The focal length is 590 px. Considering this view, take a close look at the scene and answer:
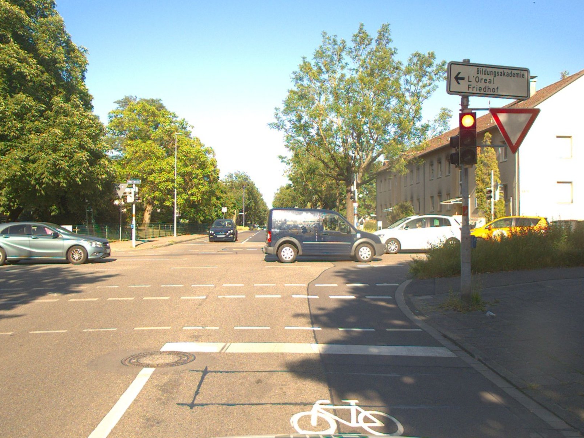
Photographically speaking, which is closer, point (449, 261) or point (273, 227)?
point (449, 261)

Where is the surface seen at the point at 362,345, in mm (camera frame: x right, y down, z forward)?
(854, 1452, 7138)

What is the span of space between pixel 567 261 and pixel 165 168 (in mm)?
40821

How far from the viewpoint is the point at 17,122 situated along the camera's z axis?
96.5ft

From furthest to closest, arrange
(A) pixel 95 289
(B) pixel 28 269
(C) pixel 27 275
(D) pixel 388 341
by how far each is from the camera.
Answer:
(B) pixel 28 269
(C) pixel 27 275
(A) pixel 95 289
(D) pixel 388 341

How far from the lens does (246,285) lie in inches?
515

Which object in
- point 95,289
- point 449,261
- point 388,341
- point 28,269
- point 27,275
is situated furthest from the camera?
point 28,269

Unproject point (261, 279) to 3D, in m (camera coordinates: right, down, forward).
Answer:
(-0.75, 1.39, 14.19)

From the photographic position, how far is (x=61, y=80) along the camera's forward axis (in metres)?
33.7

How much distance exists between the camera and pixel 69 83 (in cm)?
3399

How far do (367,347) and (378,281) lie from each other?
6.93 meters

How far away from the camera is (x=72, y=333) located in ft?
25.8

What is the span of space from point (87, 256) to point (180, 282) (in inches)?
298

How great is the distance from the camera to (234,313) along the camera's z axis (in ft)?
30.6

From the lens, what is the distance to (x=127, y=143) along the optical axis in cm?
6042

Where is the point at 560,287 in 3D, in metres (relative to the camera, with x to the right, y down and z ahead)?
(4.84, 1.19, 10.67)

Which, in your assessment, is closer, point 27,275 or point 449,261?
point 449,261

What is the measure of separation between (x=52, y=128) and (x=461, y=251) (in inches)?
934

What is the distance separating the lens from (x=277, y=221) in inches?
787

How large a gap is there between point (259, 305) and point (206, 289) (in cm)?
258

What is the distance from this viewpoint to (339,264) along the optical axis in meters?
19.0

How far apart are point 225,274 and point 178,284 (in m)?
2.31

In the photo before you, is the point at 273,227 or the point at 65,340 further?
the point at 273,227
